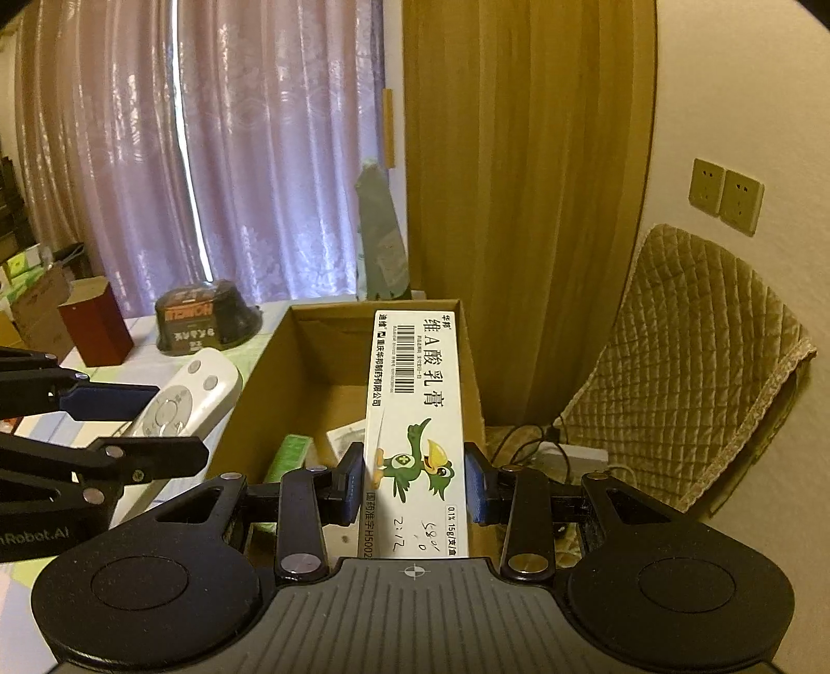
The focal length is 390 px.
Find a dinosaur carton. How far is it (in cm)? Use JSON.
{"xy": [413, 513], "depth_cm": 11.6}
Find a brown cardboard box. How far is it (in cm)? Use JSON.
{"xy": [306, 384], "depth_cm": 51.0}
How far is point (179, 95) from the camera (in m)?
1.015
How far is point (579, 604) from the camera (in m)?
0.045
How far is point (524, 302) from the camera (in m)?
0.794
